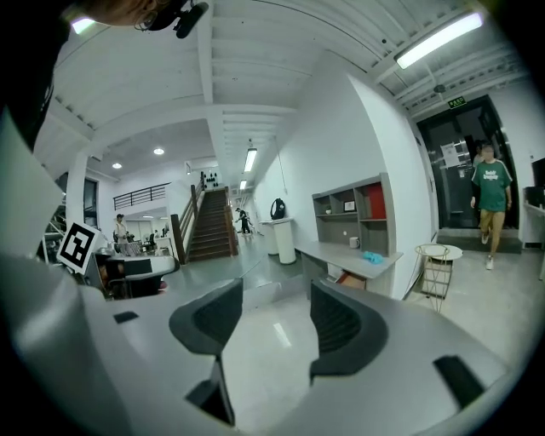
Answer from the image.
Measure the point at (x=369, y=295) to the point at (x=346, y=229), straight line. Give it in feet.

4.6

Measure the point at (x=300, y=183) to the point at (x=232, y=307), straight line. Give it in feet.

7.0

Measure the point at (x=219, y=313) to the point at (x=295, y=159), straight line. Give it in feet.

7.5

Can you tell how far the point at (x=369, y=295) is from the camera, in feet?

0.2

